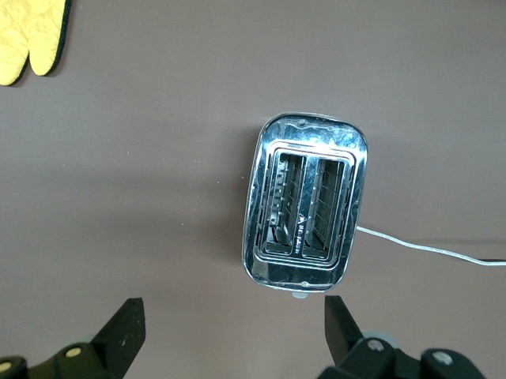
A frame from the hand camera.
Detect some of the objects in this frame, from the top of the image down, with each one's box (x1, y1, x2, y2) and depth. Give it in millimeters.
- yellow oven mitt: [0, 0, 70, 85], 546 mm
- silver metal toaster: [243, 114, 367, 292], 413 mm

